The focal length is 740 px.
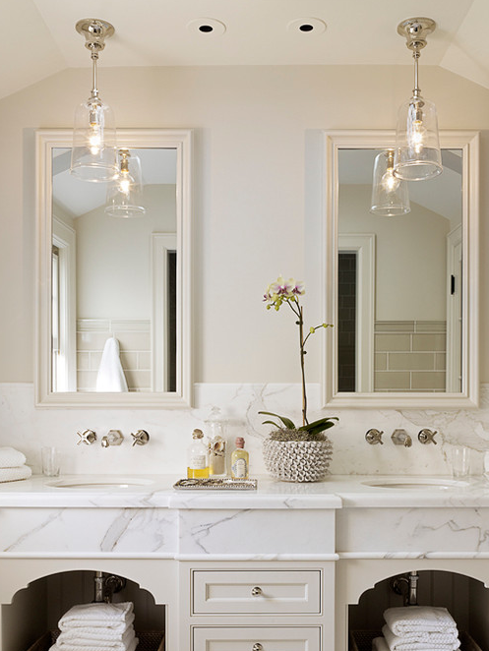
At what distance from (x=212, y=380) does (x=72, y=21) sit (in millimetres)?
1364

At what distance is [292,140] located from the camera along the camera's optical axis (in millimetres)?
2892

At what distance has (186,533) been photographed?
2311 mm

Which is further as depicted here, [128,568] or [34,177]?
[34,177]

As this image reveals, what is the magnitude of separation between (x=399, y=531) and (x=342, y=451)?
0.53 metres

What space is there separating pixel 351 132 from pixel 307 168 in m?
0.22

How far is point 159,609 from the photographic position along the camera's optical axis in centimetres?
282

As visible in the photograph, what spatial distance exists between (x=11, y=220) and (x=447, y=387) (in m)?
1.80

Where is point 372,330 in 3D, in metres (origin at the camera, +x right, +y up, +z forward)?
(0.49, -0.02, 2.82)

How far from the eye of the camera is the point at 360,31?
2.65 m

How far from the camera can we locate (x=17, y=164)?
2911 millimetres

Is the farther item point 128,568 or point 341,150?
point 341,150

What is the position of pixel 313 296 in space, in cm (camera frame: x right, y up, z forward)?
(27, 11, 285)

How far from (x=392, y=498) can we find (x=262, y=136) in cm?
147

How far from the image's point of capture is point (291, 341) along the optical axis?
284 cm

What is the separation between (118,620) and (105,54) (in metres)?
2.04

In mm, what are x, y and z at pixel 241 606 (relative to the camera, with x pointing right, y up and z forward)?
(-9, -890, 2302)

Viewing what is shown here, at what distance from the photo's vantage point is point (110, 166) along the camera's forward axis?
256 centimetres

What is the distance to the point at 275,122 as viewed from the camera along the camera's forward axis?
9.51 feet

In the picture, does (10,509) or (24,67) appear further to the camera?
(24,67)

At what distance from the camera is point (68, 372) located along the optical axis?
9.32 feet
